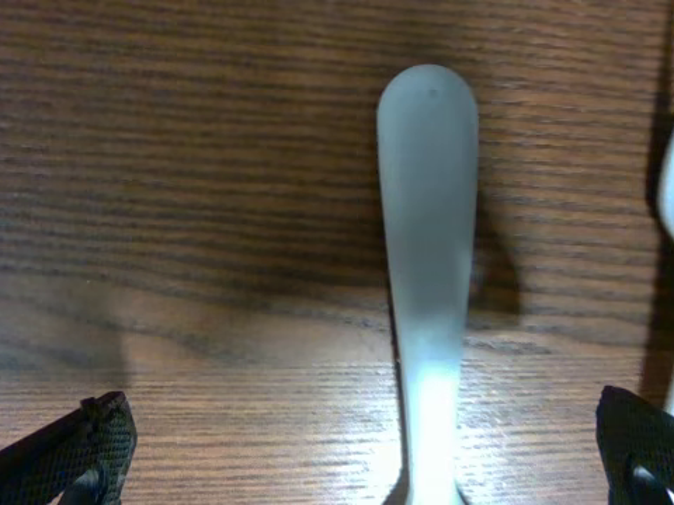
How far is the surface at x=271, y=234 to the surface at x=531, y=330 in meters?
0.070
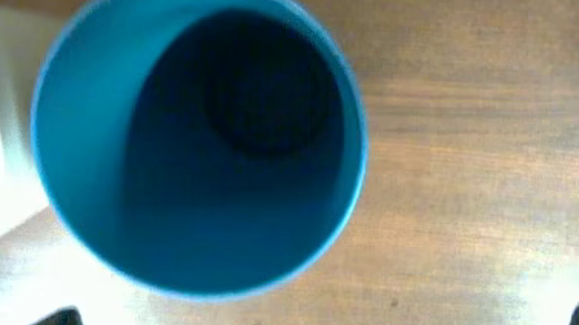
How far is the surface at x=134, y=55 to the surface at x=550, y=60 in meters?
0.229
